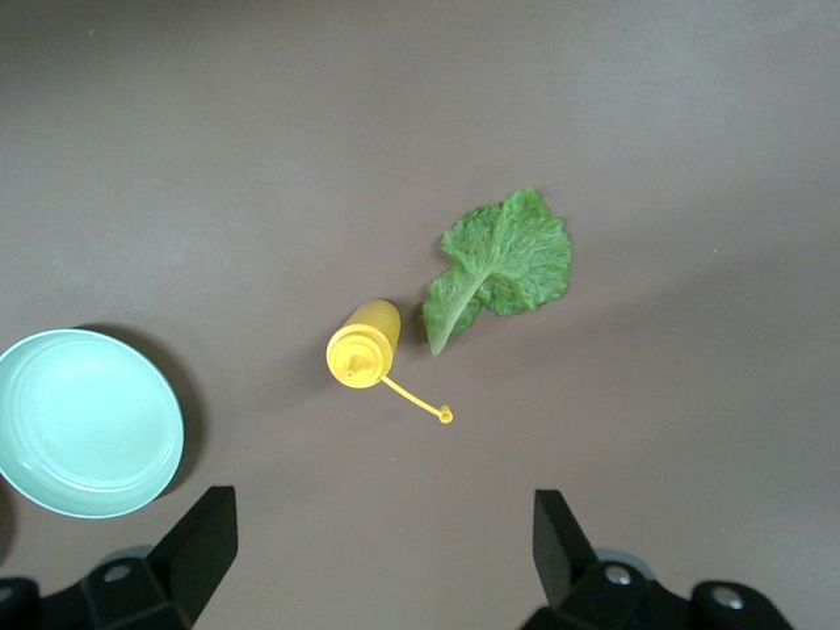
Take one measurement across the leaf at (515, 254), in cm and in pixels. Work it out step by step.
Actual size ≈ 14.0 cm
Endpoints: (429, 294), (565, 232)
Size in pixels = √((565 - 429)² + (294 - 232)²) = 149 px
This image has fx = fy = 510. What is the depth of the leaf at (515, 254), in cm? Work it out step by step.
Distance = focal length · actual size / size in pixels = 510 · 14.0 / 149 = 47.9 cm
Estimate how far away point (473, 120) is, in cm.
46.6
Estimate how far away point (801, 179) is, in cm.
47.5
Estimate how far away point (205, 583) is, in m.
0.128
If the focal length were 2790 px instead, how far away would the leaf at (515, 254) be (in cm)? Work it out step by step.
Distance = focal length · actual size / size in pixels = 2790 · 14.0 / 149 = 262.1 cm
